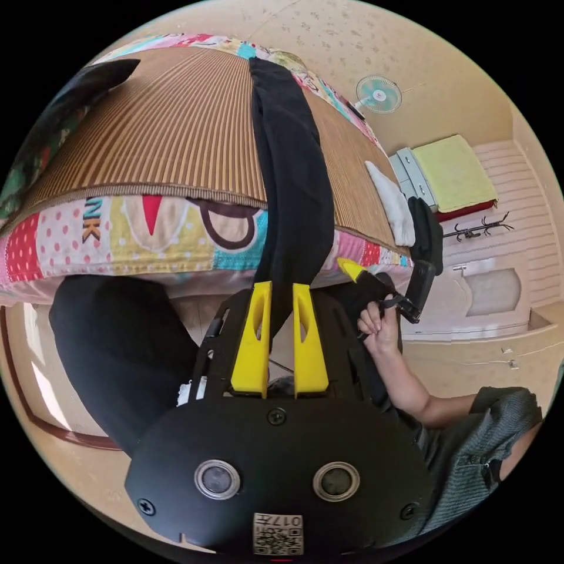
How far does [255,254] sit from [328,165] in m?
0.327

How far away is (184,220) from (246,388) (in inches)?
6.89

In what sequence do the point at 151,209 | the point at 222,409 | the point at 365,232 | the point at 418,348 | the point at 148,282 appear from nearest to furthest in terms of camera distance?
the point at 222,409 < the point at 151,209 < the point at 148,282 < the point at 365,232 < the point at 418,348

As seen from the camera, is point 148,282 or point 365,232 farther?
point 365,232

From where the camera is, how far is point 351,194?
0.385 m

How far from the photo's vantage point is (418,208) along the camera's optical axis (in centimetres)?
63.5

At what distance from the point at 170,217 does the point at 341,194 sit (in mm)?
359

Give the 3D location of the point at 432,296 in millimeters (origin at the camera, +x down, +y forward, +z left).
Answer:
(113, 1702, -1962)

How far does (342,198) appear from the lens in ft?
1.134

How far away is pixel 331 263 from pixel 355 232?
0.103m

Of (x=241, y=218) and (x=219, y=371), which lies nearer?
(x=219, y=371)

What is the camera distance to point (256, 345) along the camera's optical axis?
0.251 ft

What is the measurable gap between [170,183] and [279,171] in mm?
152

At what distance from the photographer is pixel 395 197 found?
54.2 cm

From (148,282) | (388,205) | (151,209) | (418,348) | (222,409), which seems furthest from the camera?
(418,348)

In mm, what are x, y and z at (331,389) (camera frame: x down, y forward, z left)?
(42, 60, -19)

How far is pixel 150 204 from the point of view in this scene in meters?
0.125

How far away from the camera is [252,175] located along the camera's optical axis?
20.1 centimetres

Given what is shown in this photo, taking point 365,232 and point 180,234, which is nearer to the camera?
point 180,234

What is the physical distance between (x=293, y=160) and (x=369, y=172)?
52.1cm

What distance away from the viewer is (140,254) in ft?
0.448

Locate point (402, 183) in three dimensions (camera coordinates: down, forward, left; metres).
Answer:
(-1.267, 1.455, -1.411)

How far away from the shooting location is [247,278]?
0.270 metres
